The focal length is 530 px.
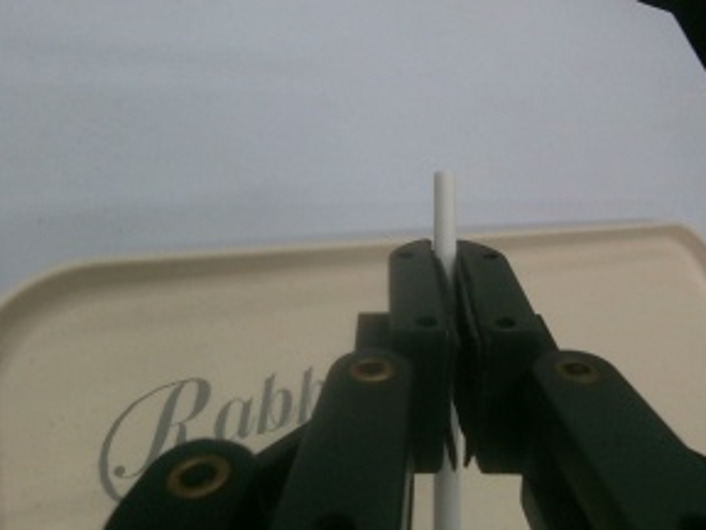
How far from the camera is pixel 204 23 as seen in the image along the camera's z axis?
0.224 meters

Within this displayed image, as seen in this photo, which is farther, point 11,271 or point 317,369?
point 317,369

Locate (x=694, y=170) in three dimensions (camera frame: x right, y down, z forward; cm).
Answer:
(26.3, -7.2, 38.6)

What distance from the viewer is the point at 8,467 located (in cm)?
13.5

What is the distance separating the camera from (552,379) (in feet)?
0.223

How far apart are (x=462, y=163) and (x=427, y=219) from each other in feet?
0.153

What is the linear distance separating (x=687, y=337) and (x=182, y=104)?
0.288m

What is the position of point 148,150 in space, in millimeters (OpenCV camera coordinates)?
(-71, -40, 189)

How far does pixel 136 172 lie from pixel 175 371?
7.0 centimetres

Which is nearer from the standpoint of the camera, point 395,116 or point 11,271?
point 11,271

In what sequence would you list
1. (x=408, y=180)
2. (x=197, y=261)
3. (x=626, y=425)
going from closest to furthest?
(x=626, y=425), (x=197, y=261), (x=408, y=180)

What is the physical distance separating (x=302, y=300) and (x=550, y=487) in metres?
0.130

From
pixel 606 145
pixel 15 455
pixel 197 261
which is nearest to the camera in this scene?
pixel 15 455

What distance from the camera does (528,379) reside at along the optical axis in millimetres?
72

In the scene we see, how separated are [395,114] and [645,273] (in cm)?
17.2

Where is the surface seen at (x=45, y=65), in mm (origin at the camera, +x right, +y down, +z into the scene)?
(-103, -67, 185)

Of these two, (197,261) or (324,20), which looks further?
(324,20)

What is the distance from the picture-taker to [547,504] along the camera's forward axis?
0.220 feet

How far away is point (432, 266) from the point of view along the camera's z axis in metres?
0.102

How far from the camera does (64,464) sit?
0.140 m

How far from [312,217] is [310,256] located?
2.4cm

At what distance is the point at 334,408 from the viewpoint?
6.5cm

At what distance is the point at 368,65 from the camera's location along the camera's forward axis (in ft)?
0.857
